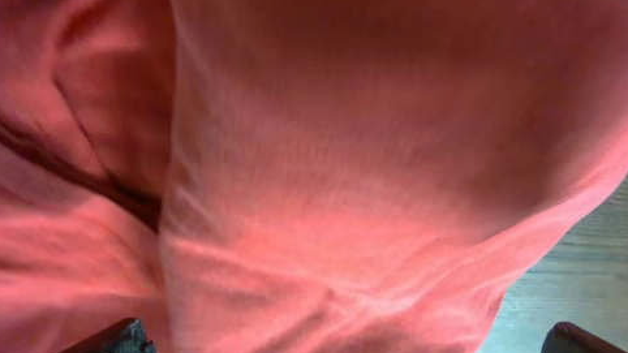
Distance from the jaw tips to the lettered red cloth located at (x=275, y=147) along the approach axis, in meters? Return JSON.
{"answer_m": 0.023}
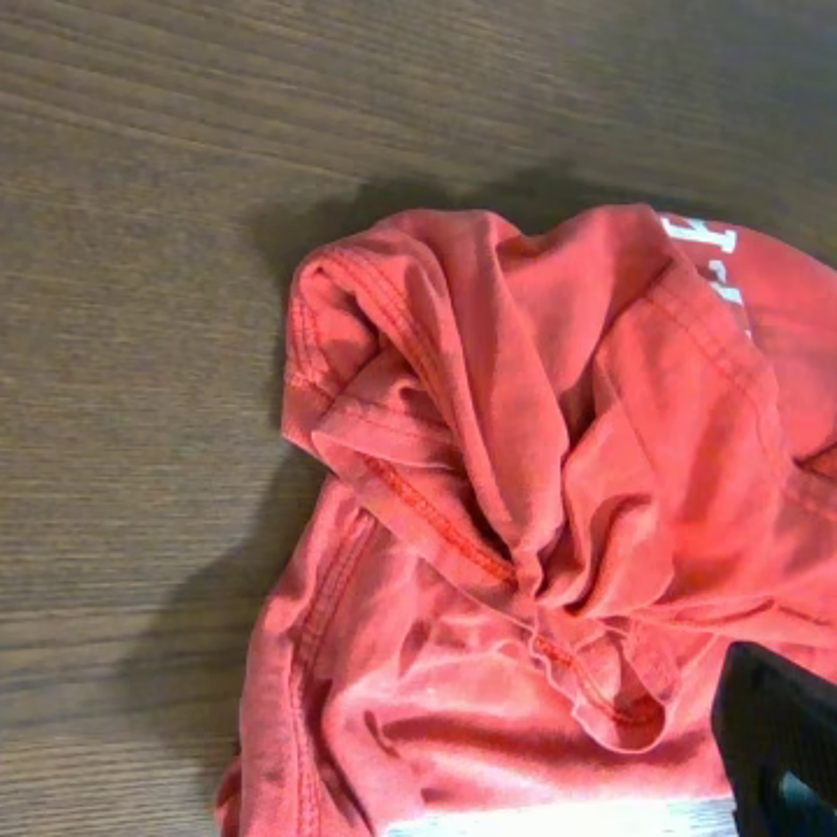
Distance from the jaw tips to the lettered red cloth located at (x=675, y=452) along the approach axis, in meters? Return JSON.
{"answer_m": 0.136}
